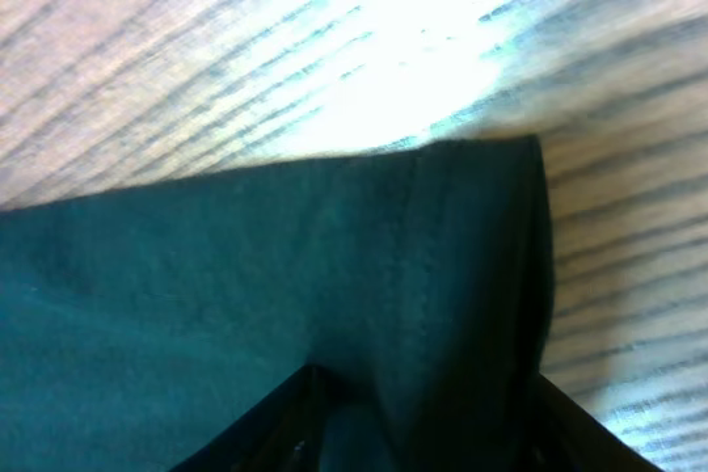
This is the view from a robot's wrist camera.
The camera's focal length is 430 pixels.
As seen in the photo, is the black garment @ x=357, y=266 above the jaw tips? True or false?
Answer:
True.
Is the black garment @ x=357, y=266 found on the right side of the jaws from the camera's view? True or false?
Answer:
False.
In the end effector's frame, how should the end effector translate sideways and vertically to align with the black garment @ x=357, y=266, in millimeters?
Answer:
Left by 12 millimeters / up by 27 millimeters.
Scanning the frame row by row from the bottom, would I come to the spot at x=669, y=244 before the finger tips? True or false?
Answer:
False.
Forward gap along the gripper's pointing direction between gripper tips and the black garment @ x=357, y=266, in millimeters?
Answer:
Approximately 7 millimeters.
